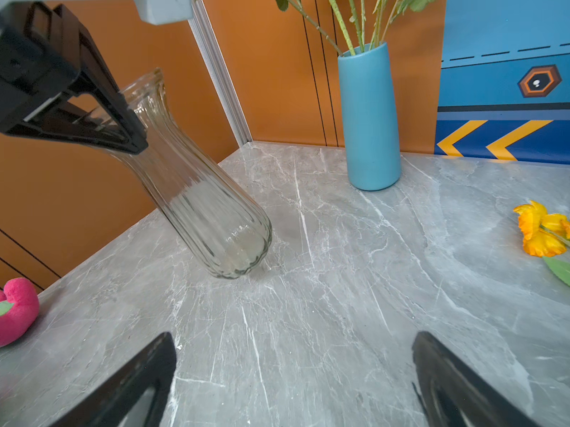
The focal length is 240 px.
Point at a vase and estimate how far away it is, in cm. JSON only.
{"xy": [367, 94], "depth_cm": 35.9}
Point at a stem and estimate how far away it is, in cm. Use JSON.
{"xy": [310, 20], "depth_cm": 33.6}
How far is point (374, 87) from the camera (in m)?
0.354
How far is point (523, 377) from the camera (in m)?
0.209
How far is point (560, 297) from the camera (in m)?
0.246
